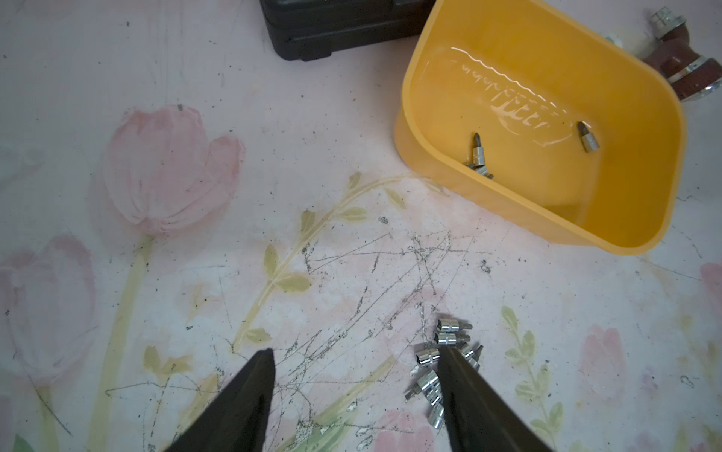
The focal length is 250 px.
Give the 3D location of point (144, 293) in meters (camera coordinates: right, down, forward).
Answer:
(-0.171, 0.055, 0.205)

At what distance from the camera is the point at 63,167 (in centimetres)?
20.7

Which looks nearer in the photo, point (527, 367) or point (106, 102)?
point (106, 102)

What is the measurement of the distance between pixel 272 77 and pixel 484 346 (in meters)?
0.312

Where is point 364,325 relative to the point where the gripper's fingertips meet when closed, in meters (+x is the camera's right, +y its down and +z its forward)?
(0.007, 0.037, 0.132)

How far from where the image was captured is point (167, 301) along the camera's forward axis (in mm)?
206

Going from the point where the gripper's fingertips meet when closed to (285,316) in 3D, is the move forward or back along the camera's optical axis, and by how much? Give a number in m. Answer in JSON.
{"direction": "forward", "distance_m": 0.123}

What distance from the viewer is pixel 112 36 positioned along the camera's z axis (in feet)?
0.735

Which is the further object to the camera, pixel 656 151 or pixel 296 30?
pixel 656 151

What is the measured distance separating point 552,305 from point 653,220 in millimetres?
104

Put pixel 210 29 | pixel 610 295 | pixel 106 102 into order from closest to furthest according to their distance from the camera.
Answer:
pixel 106 102 < pixel 210 29 < pixel 610 295

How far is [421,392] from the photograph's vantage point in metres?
0.227

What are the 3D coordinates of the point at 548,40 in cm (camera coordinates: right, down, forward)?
(17.5, -15.2, 22.9)

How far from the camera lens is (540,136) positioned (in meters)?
0.272

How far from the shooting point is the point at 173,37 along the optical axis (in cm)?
23.2

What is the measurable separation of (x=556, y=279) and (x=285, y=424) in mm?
287

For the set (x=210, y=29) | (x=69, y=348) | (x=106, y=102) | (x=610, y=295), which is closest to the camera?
(x=69, y=348)

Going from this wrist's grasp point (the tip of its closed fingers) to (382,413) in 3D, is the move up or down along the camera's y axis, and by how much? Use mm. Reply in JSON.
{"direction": "down", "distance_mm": 106}

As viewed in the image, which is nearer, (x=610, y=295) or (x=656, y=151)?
(x=656, y=151)

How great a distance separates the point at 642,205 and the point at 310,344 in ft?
1.027

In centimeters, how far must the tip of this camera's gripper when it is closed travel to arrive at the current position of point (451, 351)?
3.5

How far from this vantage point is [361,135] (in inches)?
9.74

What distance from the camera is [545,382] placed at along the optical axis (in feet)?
0.803

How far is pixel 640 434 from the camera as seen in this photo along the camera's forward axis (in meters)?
0.252

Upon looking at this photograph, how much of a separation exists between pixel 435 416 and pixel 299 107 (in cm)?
28.7

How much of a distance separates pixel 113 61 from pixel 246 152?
0.136m

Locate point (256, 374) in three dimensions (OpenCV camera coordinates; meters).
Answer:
(-0.032, 0.046, 0.080)
